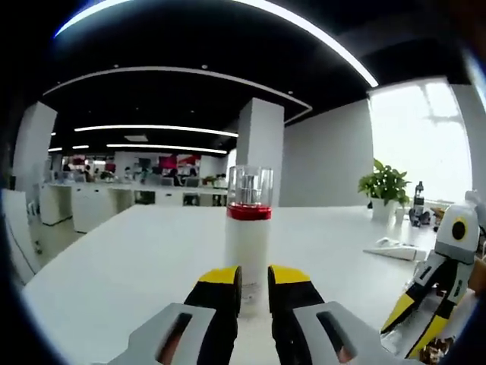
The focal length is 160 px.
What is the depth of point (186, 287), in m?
0.186
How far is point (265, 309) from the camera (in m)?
0.158
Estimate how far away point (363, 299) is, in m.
0.150
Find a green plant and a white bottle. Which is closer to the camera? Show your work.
Green plant: pixel (385, 184), depth: about 69.6 cm
White bottle: pixel (248, 211), depth: about 13.9 cm
Compare the depths: 13.9 < 69.6
Closer to the camera: white bottle
